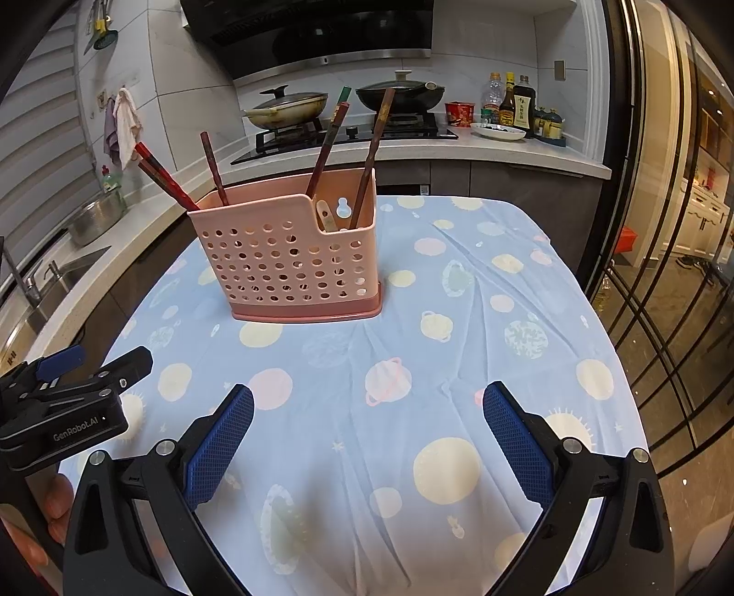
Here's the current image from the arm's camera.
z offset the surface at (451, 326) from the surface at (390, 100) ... 0.07 m
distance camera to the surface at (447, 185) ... 0.76 m
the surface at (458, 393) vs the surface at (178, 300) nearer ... the surface at (458, 393)
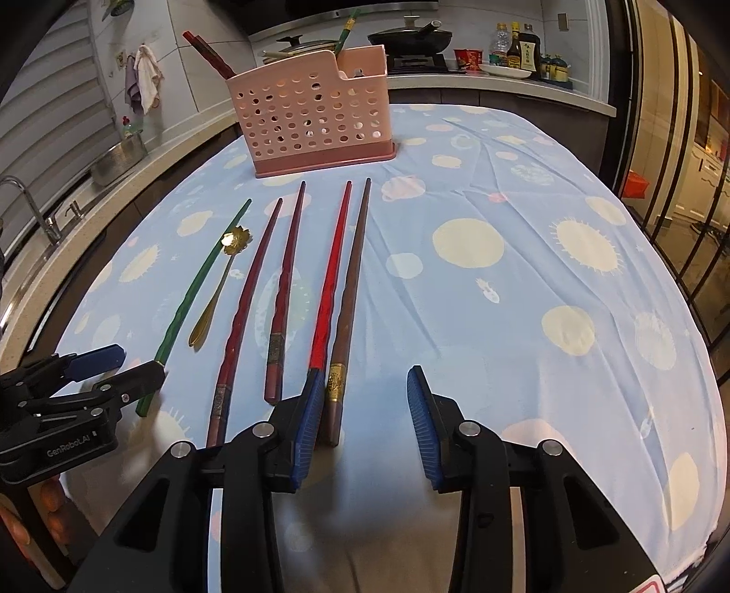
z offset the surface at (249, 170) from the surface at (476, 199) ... 0.13 m
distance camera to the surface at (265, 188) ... 0.30 m
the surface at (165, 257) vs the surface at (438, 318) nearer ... the surface at (438, 318)
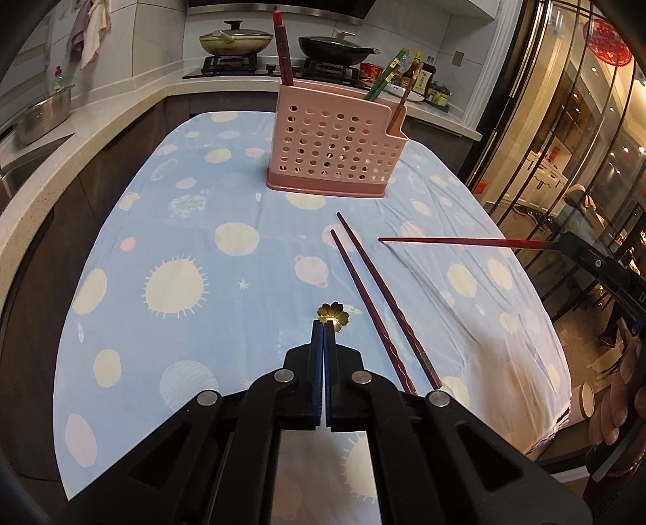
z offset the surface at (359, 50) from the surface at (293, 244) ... 0.40 m
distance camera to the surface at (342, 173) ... 0.33 m
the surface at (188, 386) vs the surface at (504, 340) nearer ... the surface at (188, 386)
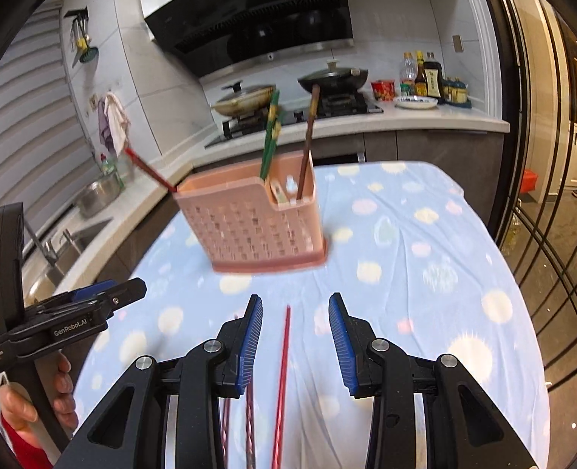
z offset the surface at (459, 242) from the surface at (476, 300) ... 0.08 m
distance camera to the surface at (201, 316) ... 0.30 m
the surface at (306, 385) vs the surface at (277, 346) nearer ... the surface at (306, 385)
